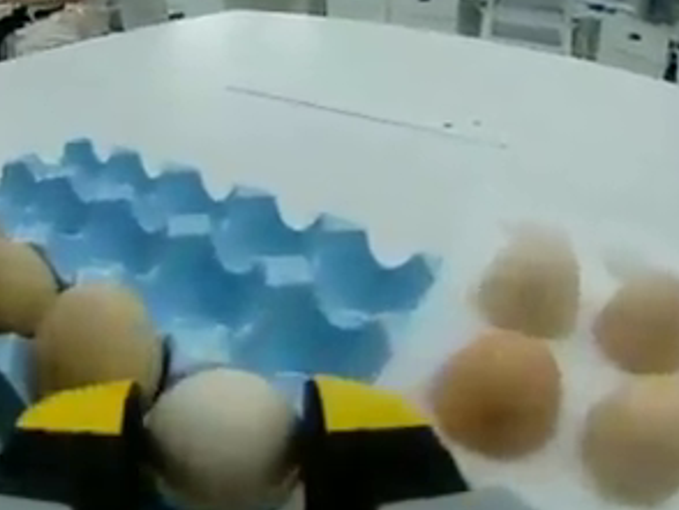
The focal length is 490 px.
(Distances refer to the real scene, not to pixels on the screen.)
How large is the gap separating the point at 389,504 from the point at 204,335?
0.09m

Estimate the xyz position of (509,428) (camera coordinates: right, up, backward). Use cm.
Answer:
(4.8, -4.8, -12.1)

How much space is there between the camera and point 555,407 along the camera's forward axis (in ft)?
0.40

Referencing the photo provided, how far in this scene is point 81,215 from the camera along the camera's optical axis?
0.21m

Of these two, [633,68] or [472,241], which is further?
[633,68]

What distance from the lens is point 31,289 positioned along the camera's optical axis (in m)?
0.13

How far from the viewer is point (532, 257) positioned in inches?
6.58

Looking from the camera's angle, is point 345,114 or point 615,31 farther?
point 615,31

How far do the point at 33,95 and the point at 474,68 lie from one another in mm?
582

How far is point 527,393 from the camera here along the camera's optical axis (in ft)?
0.41

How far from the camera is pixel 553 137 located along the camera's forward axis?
420 millimetres

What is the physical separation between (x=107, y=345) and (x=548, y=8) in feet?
8.23

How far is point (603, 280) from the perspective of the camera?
0.580 ft

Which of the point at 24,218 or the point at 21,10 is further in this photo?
the point at 21,10

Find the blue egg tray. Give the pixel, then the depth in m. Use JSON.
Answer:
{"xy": [241, 257], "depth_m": 0.196}

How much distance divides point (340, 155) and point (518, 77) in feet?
1.32

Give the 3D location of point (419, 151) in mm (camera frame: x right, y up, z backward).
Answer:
(63, 77, -367)

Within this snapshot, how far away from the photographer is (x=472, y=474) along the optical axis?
0.12 meters
